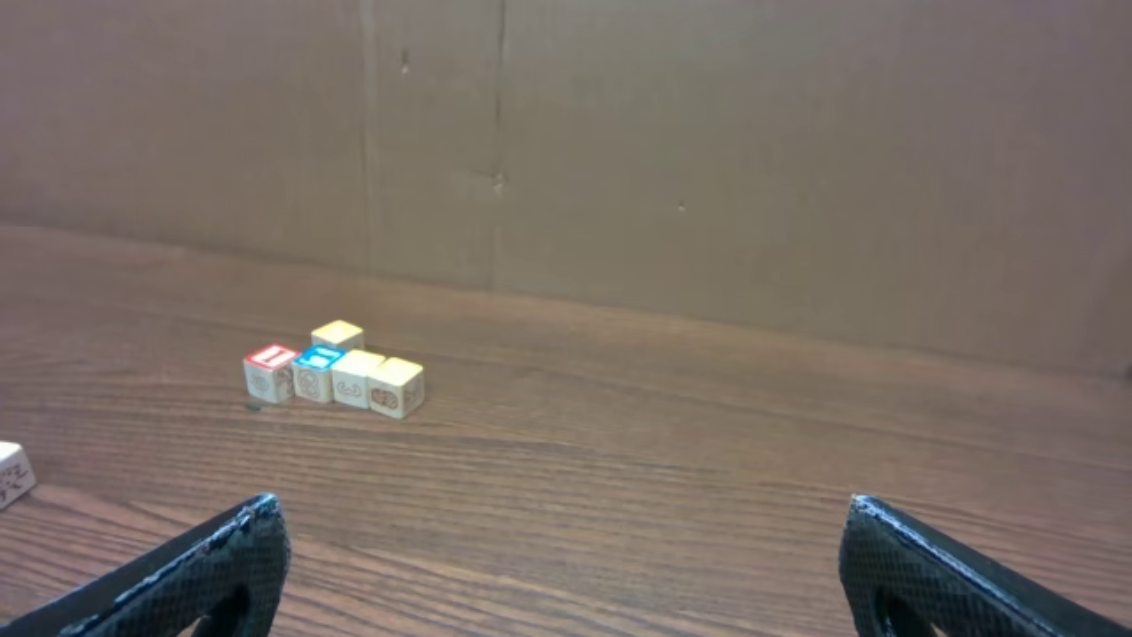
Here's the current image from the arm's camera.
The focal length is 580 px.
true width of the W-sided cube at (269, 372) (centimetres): 3.4
